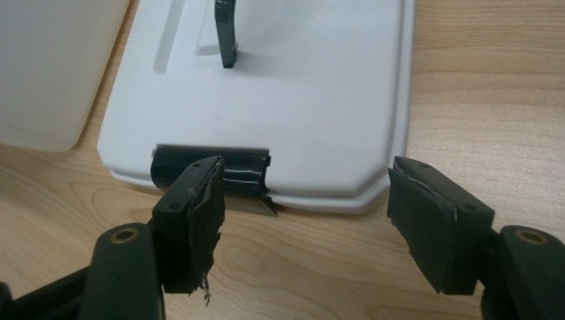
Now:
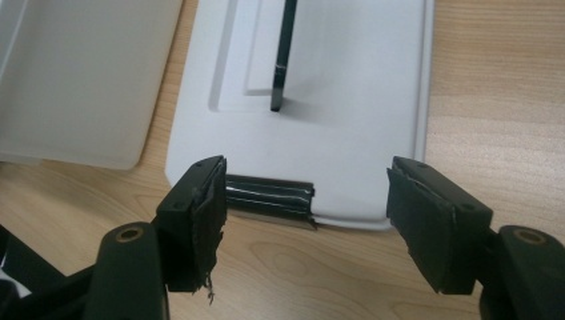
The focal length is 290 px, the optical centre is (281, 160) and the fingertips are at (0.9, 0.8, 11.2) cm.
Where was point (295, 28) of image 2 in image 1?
out of view
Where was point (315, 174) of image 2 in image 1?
[271, 139]
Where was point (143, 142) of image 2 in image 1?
[84, 120]
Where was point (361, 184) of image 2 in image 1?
[328, 149]
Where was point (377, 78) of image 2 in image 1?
[349, 21]
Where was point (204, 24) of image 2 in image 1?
out of view
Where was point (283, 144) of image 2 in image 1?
[234, 105]
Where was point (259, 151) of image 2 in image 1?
[206, 115]
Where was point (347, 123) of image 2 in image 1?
[311, 76]
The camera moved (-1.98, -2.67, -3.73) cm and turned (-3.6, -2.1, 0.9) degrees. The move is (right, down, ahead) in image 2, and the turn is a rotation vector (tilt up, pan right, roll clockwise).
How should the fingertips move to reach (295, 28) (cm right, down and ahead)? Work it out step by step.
Match in image 1: out of view, so can't triangulate
Depth: about 19.7 cm
Right of the camera = (x - centre x) * depth / focal length = (295 - 281) * 19.7 / 290 = 1.0 cm
Down from the camera = (y - centre y) * depth / focal length = (28 - 160) * 19.7 / 290 = -9.0 cm
Offset = (right, down, depth) - fingertips = (1.0, -9.0, 19.7) - (0.9, 0.8, 11.2) = (0.1, -9.8, 8.5) cm
Between the fingers? no
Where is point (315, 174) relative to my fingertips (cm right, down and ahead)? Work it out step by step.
Match in image 1: (271, 139)
Lens distortion: small
Corrected for the turn = (271, 139) rotated by (3.6, 2.1, -0.9) degrees = (281, 121)
Shift in y = 121 - 174 = -53 px
Pixels from centre = 121 - 160 = -39 px
Depth = (focal length * move down - pixels from centre * move ahead) / shift = (290 * (-2.67) - (-39) * (-3.73)) / (-53) = (-774.3 - 145.47) / (-53) = -919.77 / (-53) = 17.4 cm
Right of the camera = (x - centre x) * depth / focal length = (315 - 281) * 17.4 / 290 = 2.0 cm
Down from the camera = (y - centre y) * depth / focal length = (174 - 160) * 17.4 / 290 = 0.8 cm
Offset = (right, down, depth) - fingertips = (2.0, 0.8, 17.4) - (0.9, 0.8, 11.2) = (1.1, 0.0, 6.2) cm
Between the fingers? no
